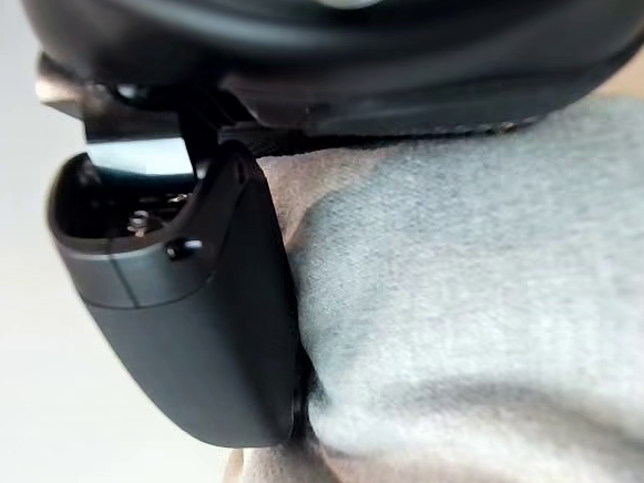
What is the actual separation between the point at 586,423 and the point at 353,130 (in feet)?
0.248

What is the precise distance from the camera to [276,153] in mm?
86

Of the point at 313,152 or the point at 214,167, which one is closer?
the point at 214,167

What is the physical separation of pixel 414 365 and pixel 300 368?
0.032m

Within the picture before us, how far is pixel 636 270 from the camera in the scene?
64mm

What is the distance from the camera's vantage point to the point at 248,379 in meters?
0.072

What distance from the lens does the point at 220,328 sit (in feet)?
0.208

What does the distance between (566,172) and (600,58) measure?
0.027 meters

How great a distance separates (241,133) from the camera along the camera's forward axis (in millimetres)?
75

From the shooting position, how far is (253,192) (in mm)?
67

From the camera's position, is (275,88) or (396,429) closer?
(275,88)

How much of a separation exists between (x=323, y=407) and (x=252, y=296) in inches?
1.54

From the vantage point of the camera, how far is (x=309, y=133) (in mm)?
65

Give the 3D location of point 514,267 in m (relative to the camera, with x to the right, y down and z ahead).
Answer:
(0.041, 0.006, 0.070)

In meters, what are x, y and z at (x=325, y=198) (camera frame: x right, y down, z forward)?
(0.001, -0.010, 0.081)

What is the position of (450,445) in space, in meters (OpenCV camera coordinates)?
(0.028, 0.045, 0.071)

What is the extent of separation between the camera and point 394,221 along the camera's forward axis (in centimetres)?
7.8

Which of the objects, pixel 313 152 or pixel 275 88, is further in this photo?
pixel 313 152

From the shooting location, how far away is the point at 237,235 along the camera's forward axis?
0.062m

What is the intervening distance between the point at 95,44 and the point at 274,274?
0.164 ft

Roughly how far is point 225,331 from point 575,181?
0.257ft
